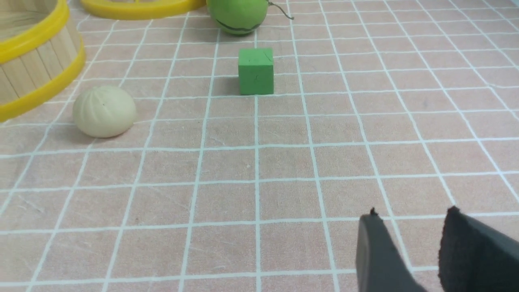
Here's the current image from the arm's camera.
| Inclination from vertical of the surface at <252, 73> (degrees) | 2 |
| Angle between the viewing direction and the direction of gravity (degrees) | 48 |
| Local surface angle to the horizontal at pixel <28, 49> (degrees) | 88 |
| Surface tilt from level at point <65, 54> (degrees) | 89 |
